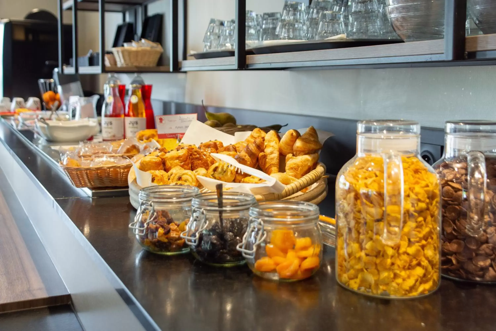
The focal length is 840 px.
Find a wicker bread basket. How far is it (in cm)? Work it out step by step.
Location: (286, 193)
Endpoints: (129, 193), (327, 187)
Size in pixels = √((327 − 129)² + (193 − 187)²) = 198 px
Real size ≈ 44.2 cm
Distance from the camera = focal length × real size ÷ size in pixels = 840 × 44.2 ÷ 198 = 187.5 cm
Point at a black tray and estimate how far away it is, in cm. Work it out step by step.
Location: (321, 45)
Endpoints: (250, 49), (402, 40)
Size in pixels = √((402 − 250)² + (49 − 40)²) = 152 px
Real size ≈ 31.3 cm
Distance from the camera = focal length × real size ÷ size in pixels = 840 × 31.3 ÷ 152 = 173.0 cm
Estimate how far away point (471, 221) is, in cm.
145.3
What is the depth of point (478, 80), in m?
1.84
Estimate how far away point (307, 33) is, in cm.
187.1
